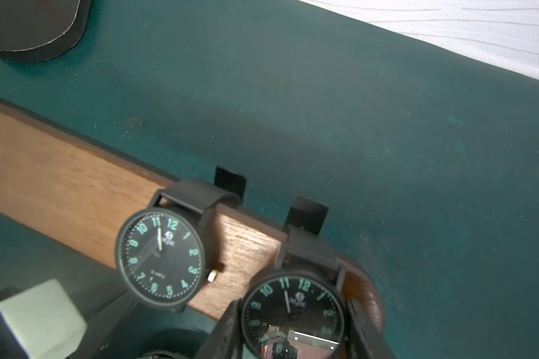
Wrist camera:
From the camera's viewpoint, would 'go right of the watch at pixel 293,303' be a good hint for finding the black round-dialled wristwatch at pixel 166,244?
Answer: no
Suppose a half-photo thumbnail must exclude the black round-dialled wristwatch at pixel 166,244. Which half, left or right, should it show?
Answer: right
